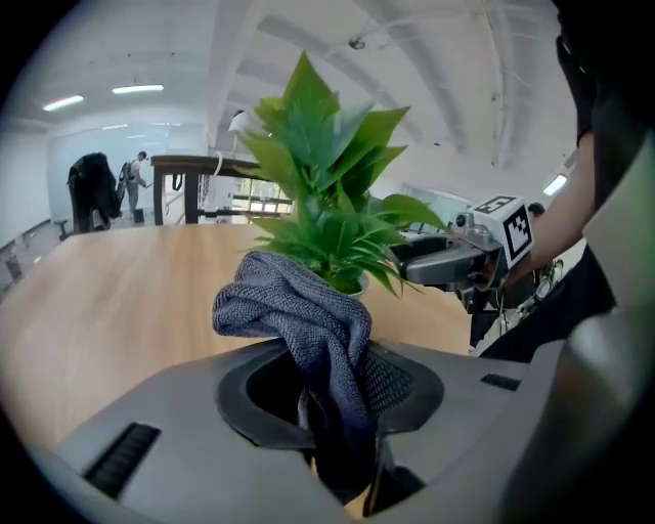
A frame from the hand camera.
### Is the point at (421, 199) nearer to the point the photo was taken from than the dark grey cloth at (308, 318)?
No

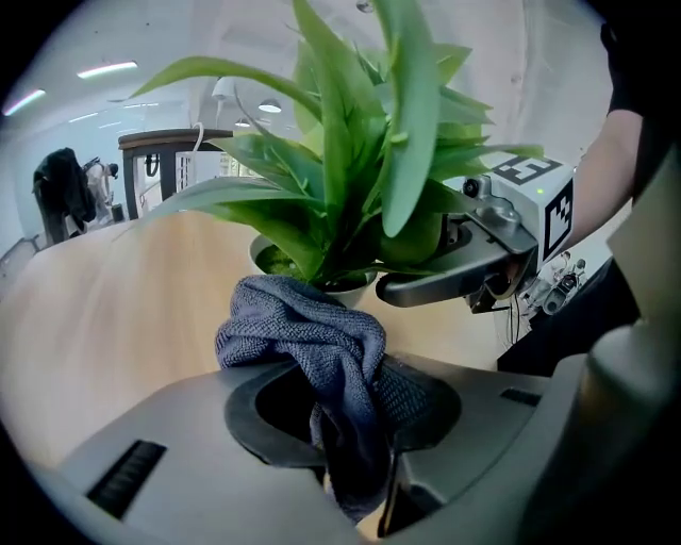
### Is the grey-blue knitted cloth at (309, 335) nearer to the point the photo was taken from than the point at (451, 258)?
Yes

